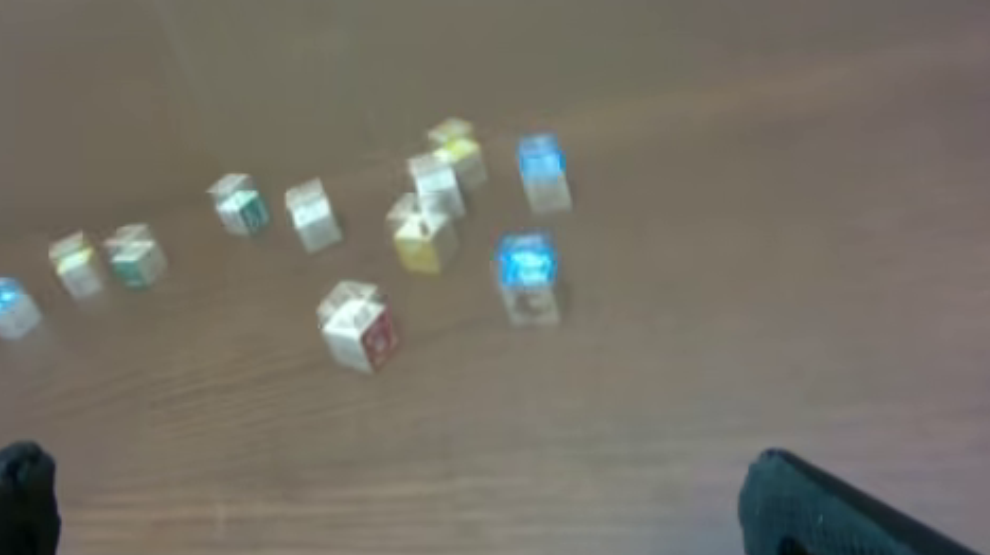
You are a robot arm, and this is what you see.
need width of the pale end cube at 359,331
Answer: 4.0 centimetres.
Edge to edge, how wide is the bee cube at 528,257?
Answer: 3.3 centimetres.
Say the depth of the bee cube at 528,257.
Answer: 39.8 centimetres.
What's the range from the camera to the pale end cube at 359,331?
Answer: 39.3 centimetres.
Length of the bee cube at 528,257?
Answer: 5.3 centimetres.
